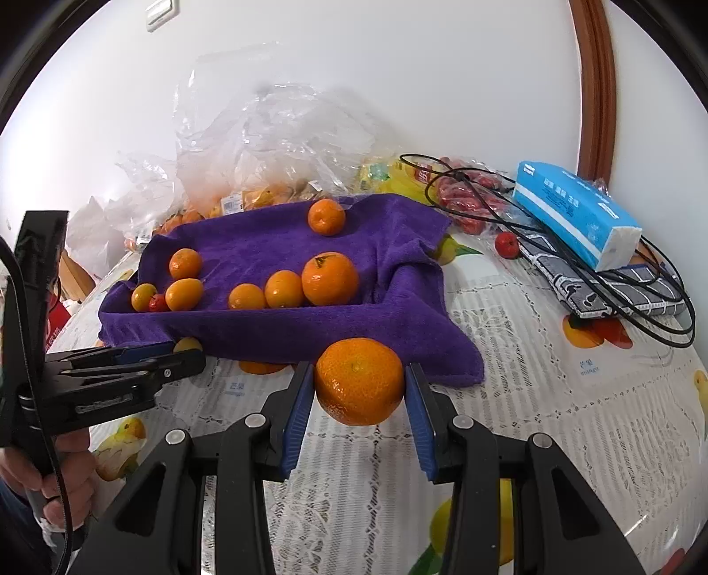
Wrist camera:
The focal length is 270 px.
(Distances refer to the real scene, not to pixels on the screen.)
Query: Say how far the point at 283,75 is from the point at 308,255.
Result: About 35cm, straight-line.
Query: which one closer to camera, the point at 409,360 or the point at 308,255?
Result: The point at 409,360, I think.
Query: If you stretched a string from the point at 540,374 straight to the point at 372,284, how long would it be?
Result: Just about 15cm.
Query: is the camera less than 20cm away from the point at 154,157
True or false?
Result: False
Query: Tell me the distance from the viewpoint to the point at 540,374.
Result: Close to 14cm.
Query: Distance of the point at 275,330 from the lens?
Result: Roughly 17cm.
Query: Distance from camera to the point at 283,75: does it exceed 14cm? True or false?
Result: True
